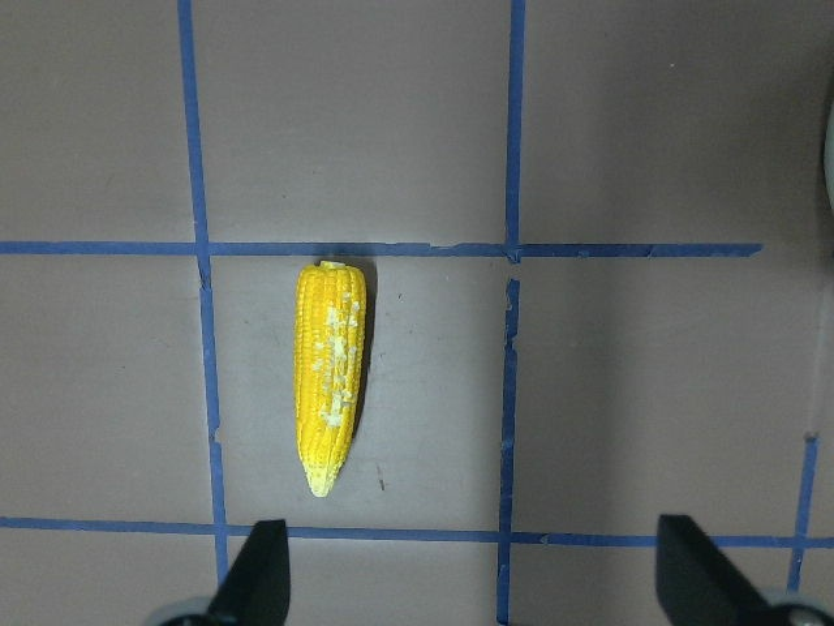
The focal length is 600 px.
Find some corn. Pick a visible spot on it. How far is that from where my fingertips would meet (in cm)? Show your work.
Where the fingertips would meet: at (467, 531), depth ≈ 16.0 cm
Corn: at (331, 287), depth ≈ 42.8 cm
Forward = object depth − fingertip depth = 42.8 − 16.0 = 26.8 cm
Right of the fingertips ≈ -7.7 cm
Down from the fingertips ≈ -7.6 cm
Distance = √(forward² + right² + down²) = √(26.8² + (-7.7)² + (-7.6)²) = 28.9 cm
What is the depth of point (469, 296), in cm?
46.6
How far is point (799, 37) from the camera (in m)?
0.419
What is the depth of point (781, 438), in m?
0.477
